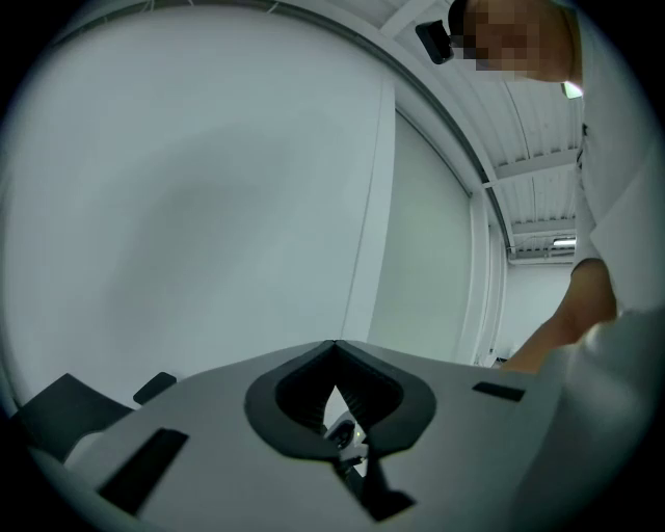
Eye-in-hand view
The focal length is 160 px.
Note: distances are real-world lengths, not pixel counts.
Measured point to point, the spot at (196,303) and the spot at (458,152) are 2.106 metres apart.
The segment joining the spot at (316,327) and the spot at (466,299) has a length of 1.693 metres.
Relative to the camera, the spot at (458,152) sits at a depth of 1.101 metres.
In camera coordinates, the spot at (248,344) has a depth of 0.282 metres.
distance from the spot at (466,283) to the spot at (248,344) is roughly 1.808 metres
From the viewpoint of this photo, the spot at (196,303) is 0.239 metres away.
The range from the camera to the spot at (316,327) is 0.356 metres.
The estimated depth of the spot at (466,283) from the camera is 1.292 metres.
